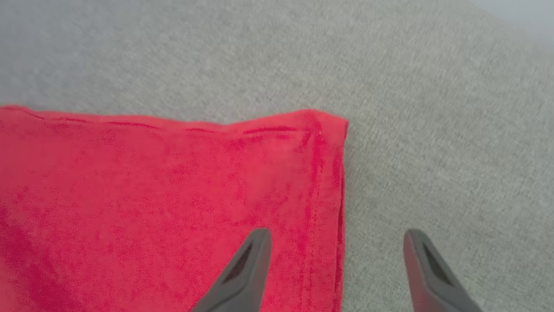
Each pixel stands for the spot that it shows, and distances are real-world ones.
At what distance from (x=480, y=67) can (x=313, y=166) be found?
0.448ft

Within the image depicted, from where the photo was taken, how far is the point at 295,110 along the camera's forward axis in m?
0.213

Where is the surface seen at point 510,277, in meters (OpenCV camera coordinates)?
(0.129, 0.066, 0.162)

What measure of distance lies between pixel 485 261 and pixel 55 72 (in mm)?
288

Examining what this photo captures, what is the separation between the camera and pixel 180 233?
0.185 metres

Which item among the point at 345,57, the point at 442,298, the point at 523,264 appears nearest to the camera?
the point at 442,298

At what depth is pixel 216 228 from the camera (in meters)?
0.184

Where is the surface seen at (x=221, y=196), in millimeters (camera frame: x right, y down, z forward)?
(-30, 22, 191)

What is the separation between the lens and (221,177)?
19.5 centimetres

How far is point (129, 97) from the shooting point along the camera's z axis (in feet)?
0.757

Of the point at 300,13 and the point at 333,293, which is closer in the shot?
the point at 333,293

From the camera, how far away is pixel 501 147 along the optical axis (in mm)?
192

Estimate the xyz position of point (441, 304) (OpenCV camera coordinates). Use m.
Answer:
(0.039, 0.035, 0.072)

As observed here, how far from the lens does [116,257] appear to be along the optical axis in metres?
0.183

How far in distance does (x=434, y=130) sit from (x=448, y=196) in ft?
0.140

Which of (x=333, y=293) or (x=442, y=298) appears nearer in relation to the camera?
(x=442, y=298)

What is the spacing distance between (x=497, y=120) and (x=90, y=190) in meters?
0.243

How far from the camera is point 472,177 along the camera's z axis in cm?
18.5

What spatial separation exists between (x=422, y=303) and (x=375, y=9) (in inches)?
8.51

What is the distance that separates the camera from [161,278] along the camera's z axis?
177 mm

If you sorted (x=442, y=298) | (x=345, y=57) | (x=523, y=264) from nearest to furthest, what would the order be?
(x=442, y=298) → (x=523, y=264) → (x=345, y=57)

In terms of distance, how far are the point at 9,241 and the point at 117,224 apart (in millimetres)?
54
